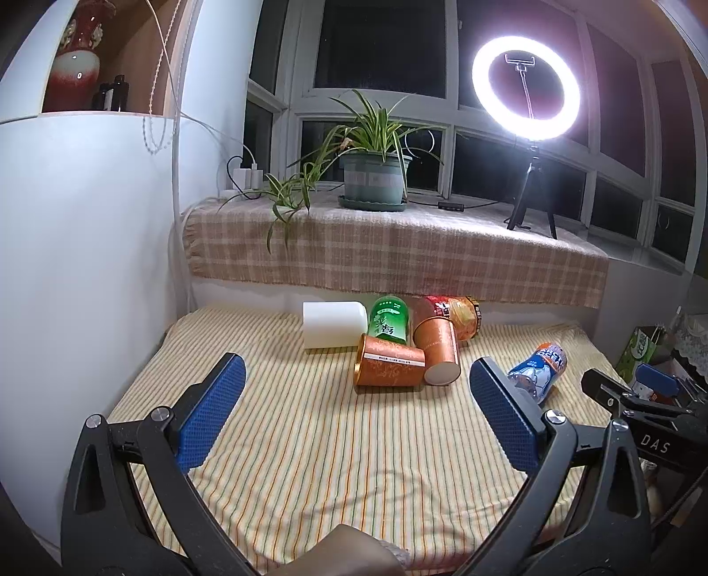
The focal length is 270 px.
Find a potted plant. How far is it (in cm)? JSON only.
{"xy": [374, 173], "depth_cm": 50.9}
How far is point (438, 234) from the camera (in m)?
0.446
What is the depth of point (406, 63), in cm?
93.6
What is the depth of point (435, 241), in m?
0.450
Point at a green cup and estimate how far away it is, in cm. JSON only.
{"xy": [390, 320], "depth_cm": 41.0}
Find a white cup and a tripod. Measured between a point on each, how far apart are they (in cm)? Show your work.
White cup: at (334, 326), depth: about 40.1 cm
Tripod: at (524, 193), depth: about 47.8 cm
Gap in the image plane: about 46.6 cm
Depth gap = 47.8 - 40.1 = 7.7 cm
Straight-line distance = sqrt(gap in the image plane^2 + depth gap^2) = sqrt(46.6^2 + 7.7^2) = 47.2 cm
